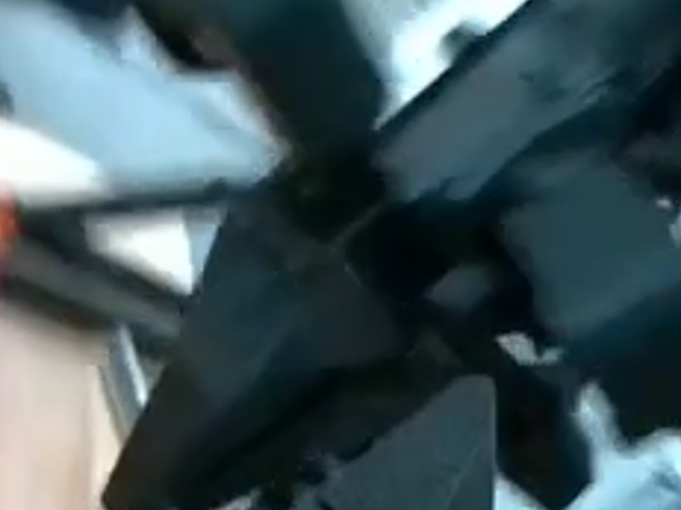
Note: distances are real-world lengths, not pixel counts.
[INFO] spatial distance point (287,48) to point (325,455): 0.10 m
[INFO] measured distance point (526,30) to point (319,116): 0.07 m
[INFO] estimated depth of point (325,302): 0.22 m
